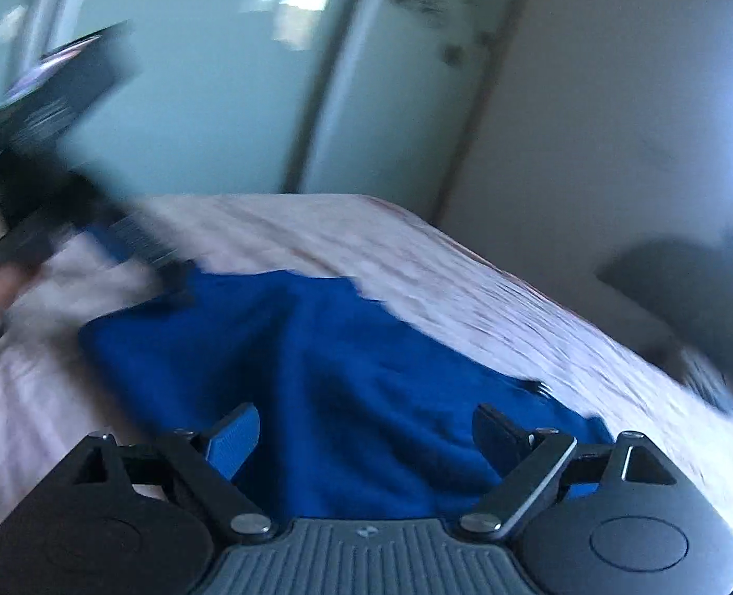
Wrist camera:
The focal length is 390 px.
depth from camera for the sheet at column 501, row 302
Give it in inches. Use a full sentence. The sheet at column 501, row 302 has a depth from the camera of 22.7 inches.
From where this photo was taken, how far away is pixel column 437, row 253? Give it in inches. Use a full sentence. The distance between the lens and pixel column 437, row 253 is 26.8 inches.
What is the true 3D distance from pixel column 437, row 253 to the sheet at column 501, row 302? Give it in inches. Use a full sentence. The real-world distance between pixel column 437, row 253 and the sheet at column 501, row 302 is approximately 6.2 inches.
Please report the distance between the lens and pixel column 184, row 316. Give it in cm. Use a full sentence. In this image, the depth of pixel column 184, row 316 is roughly 25.4 centimetres.
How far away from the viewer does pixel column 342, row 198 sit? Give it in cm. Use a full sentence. Pixel column 342, row 198 lies at roughly 78.9 centimetres from the camera.
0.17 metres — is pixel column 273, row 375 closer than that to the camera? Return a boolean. False
